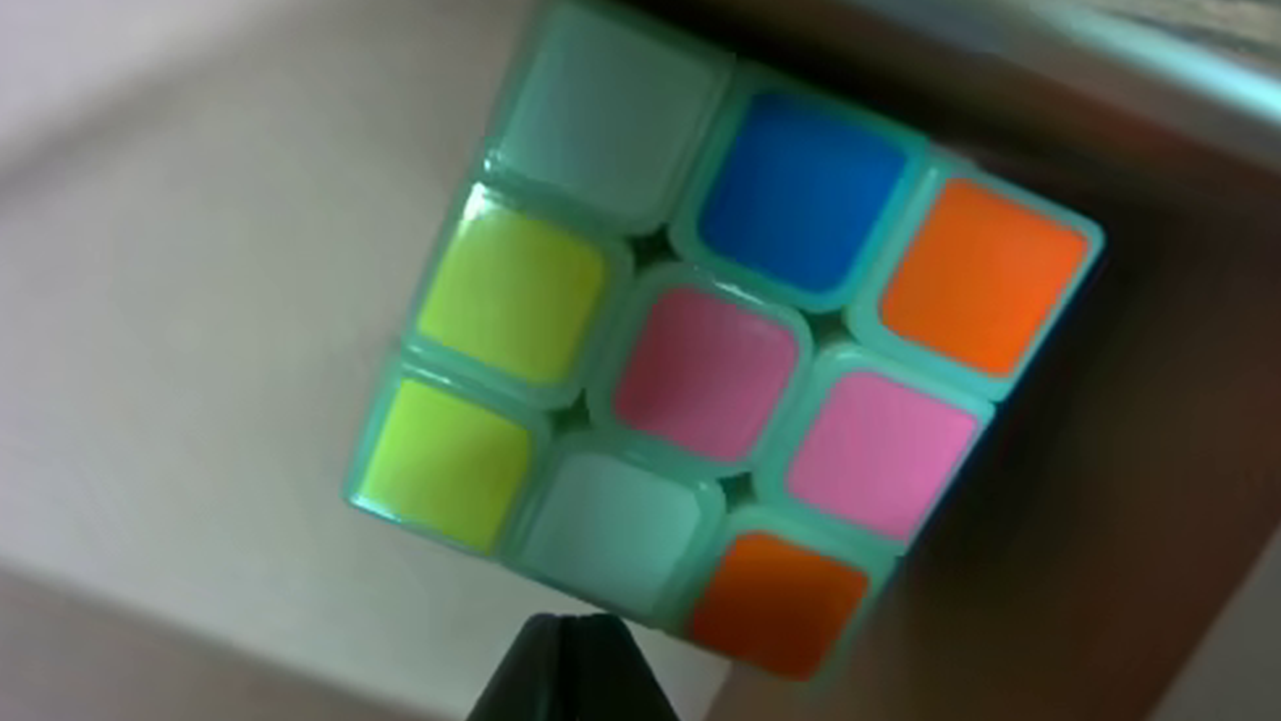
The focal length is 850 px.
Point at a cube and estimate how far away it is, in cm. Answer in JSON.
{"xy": [797, 195], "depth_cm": 7.7}
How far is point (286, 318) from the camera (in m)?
0.14
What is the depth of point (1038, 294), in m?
0.08
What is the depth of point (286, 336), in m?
0.14
